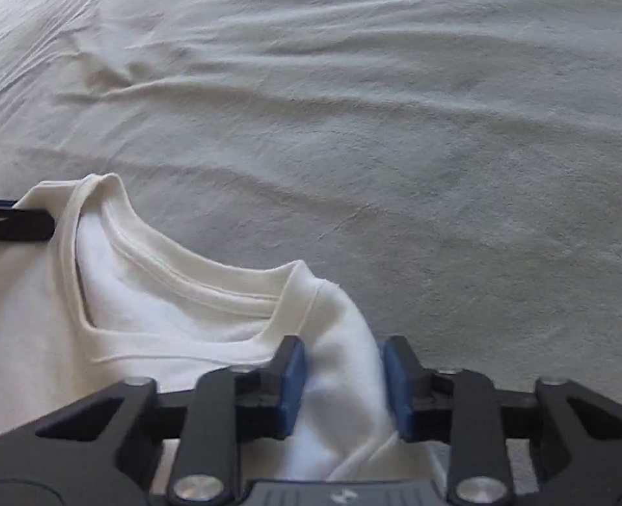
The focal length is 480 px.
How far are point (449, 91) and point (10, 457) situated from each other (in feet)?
0.778

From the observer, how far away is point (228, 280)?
0.179 metres

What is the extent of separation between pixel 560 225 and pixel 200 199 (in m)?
0.169

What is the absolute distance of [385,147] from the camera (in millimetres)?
222

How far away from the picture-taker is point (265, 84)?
281 millimetres

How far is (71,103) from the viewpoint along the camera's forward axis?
36.3 centimetres

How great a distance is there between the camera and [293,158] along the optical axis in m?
0.237

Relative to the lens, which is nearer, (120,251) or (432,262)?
(432,262)

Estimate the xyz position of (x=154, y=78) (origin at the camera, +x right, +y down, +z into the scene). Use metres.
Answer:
(-0.119, -0.129, 0.333)

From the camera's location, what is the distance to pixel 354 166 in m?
0.220

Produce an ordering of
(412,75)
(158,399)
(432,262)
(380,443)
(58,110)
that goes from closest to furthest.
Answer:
(158,399) → (380,443) → (432,262) → (412,75) → (58,110)

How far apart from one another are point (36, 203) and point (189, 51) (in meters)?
0.169

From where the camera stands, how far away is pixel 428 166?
208 mm

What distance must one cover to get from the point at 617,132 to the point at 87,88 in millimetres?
389

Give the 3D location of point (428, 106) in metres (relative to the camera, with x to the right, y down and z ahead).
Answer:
(0.058, -0.073, 0.229)

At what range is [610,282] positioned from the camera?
0.151 metres

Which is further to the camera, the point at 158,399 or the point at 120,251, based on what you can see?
the point at 120,251

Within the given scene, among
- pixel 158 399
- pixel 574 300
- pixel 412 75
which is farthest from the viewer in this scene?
pixel 412 75

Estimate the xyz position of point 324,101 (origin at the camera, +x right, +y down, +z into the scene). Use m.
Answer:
(0.007, -0.083, 0.255)

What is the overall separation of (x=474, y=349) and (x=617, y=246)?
0.070 meters

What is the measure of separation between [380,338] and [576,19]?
0.230 m

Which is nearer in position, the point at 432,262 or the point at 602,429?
the point at 602,429

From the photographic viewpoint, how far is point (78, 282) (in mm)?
203
